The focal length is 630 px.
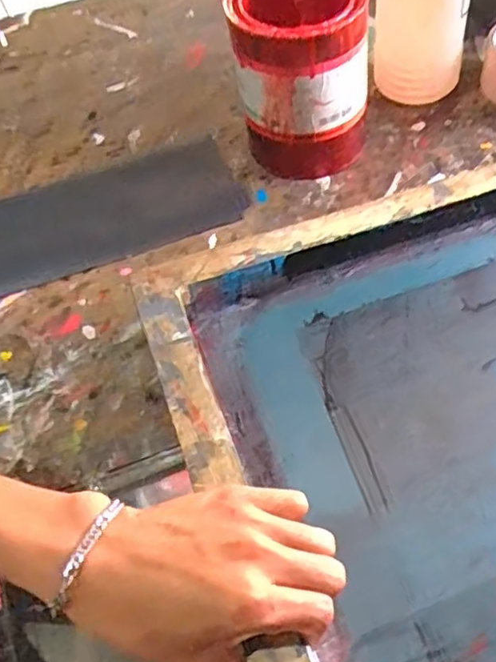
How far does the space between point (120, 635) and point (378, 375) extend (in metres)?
0.23

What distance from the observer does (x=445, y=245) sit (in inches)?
19.30

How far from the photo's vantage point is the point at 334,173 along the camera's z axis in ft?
1.86

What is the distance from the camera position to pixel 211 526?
0.29 metres

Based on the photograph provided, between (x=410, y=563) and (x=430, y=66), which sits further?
(x=430, y=66)

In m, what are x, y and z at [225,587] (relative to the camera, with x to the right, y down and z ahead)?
(-0.009, 0.110, 0.269)

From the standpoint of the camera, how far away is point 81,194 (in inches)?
23.72

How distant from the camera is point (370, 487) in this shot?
1.271 feet

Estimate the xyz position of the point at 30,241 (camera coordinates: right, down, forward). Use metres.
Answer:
(-0.196, -0.081, 0.601)

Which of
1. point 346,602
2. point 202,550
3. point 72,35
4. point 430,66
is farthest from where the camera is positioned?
point 72,35

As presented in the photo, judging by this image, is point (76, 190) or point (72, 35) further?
point (72, 35)

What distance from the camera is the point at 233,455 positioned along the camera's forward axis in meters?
0.37

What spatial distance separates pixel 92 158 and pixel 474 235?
36.9 cm

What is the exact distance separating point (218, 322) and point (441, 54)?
333mm

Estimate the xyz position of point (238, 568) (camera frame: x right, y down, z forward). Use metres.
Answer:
(-0.003, 0.104, 0.274)

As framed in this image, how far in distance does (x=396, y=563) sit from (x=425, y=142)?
0.39 meters

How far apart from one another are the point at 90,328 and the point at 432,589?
0.32 meters

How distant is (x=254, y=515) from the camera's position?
305 millimetres

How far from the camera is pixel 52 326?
51.3 centimetres

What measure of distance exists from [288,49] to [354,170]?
0.13 meters

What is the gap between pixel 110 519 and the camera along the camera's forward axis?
12.14 inches

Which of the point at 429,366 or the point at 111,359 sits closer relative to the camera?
the point at 429,366

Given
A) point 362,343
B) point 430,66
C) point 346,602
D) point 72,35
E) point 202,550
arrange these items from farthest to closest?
point 72,35, point 430,66, point 362,343, point 346,602, point 202,550
